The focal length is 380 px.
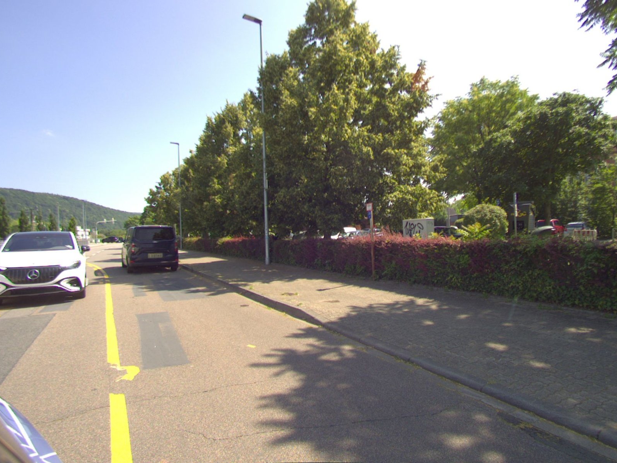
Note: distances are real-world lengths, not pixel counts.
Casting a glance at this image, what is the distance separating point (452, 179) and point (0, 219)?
1754 inches

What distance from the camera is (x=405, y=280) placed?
30.6ft

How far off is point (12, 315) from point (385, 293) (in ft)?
24.5

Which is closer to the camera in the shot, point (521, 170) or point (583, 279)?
point (583, 279)

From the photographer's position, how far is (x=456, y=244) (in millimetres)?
8068

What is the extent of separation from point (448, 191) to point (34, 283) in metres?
22.3

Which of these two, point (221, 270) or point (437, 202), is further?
point (221, 270)

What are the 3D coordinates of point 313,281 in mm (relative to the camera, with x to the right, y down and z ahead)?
(141, 1381, 10858)

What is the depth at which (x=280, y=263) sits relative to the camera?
1572cm

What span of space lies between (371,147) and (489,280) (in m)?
7.06

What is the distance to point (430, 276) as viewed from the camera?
8.63 m

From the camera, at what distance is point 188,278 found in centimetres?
1439

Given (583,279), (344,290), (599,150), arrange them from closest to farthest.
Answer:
1. (583,279)
2. (344,290)
3. (599,150)

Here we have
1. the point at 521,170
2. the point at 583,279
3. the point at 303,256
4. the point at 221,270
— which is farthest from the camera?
the point at 521,170

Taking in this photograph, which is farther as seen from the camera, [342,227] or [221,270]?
[221,270]

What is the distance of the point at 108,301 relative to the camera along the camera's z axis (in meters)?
9.26

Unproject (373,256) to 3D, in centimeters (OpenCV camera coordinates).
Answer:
(174, 64, 1012)

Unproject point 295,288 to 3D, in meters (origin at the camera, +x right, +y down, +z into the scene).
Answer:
(-0.33, 1.43, 10.07)

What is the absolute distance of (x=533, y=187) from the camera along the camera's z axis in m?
20.4

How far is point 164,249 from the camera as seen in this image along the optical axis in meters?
15.4

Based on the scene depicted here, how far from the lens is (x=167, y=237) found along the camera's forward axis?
1574 centimetres

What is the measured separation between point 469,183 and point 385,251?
54.4ft

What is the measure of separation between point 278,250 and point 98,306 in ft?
26.3
